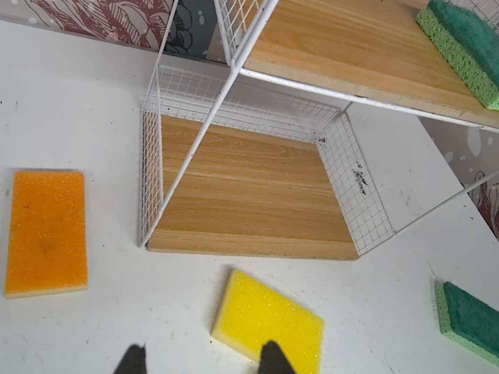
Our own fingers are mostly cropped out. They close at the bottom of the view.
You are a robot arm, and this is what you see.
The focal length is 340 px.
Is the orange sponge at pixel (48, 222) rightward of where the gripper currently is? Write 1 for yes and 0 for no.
0

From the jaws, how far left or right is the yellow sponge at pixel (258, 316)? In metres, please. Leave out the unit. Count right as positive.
0.063

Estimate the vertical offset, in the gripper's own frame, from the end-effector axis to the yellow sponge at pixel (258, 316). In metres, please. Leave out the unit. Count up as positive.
-0.204

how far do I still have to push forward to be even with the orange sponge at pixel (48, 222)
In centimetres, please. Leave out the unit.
20.9

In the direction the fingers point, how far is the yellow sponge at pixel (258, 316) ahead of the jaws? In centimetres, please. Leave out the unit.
18.8

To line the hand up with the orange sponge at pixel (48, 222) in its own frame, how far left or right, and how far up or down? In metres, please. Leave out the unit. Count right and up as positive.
(-0.145, -0.106)

